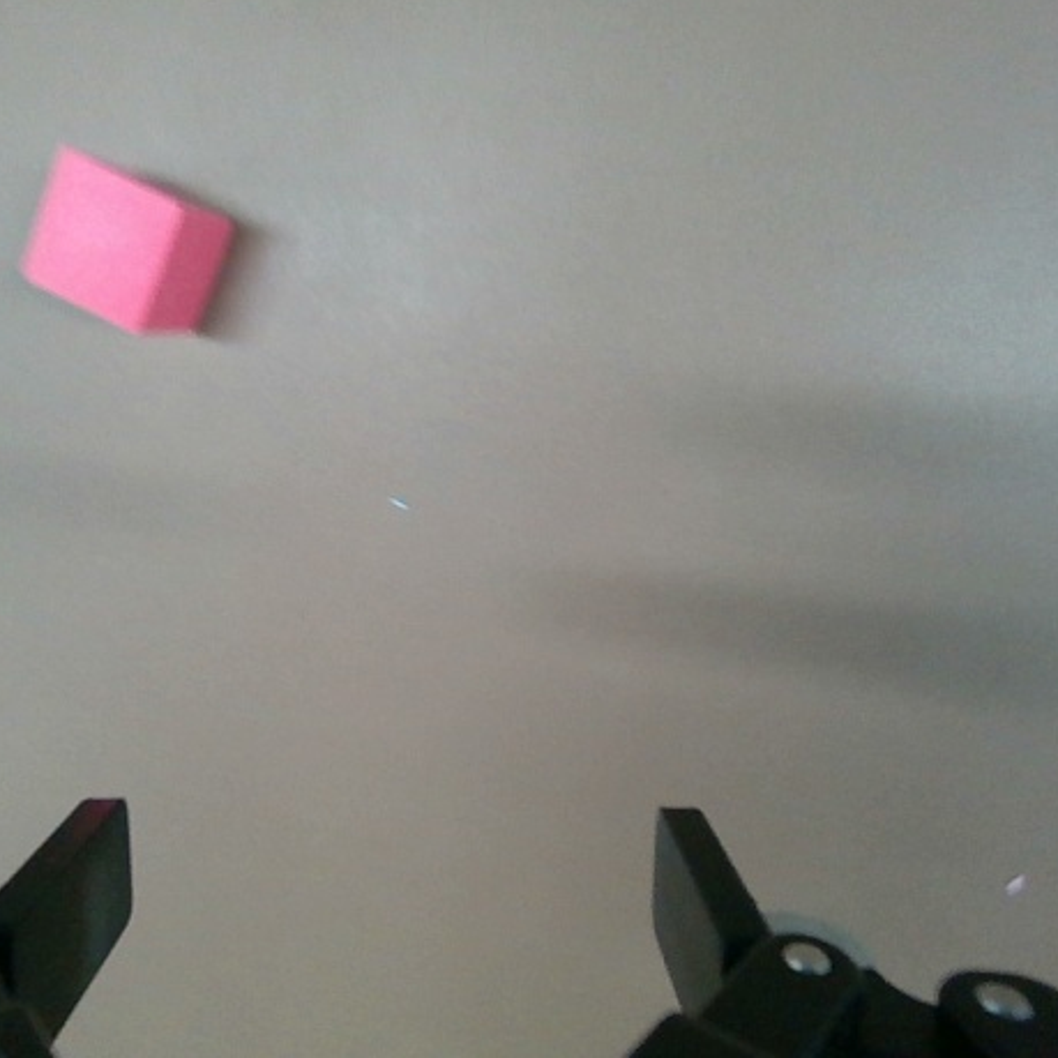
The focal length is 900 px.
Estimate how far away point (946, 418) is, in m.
0.404
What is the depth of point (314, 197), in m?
0.426
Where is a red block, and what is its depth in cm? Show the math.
Pixel: (127, 243)
Edge pixels: (35, 214), (228, 289)
Size in the image = √((228 − 35)² + (289 − 214)²) = 207 px
Real size ≈ 9.2 cm
Depth = focal length × real size ÷ size in the image = 900 × 9.2 ÷ 207 = 40.0 cm
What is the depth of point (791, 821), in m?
0.454
